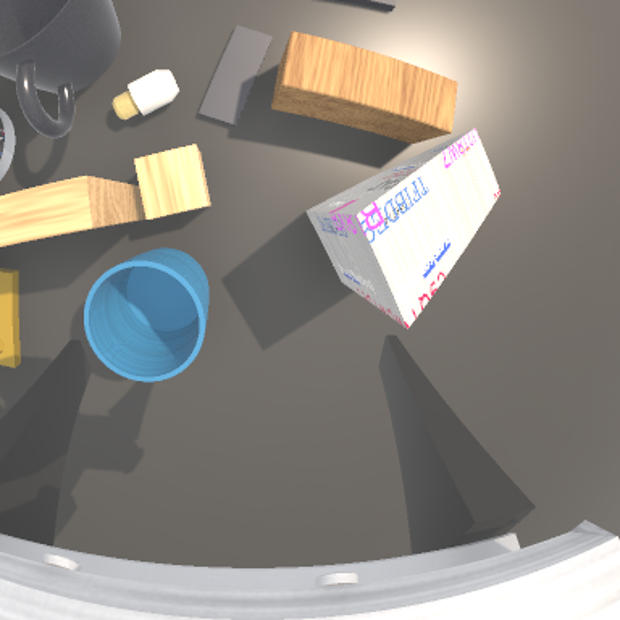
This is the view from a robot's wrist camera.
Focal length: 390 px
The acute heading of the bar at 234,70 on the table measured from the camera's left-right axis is 68°.
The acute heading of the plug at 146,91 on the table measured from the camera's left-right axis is 24°.
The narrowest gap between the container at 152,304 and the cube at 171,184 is 0.018 metres.
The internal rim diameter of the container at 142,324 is 0.057 metres.
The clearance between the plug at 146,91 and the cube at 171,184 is 0.031 metres.
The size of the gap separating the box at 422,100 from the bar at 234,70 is 0.011 metres.
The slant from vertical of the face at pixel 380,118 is 1°.
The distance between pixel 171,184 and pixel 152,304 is 0.086 metres.
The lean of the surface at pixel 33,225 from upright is 90°.
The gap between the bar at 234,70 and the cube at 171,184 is 0.024 metres.
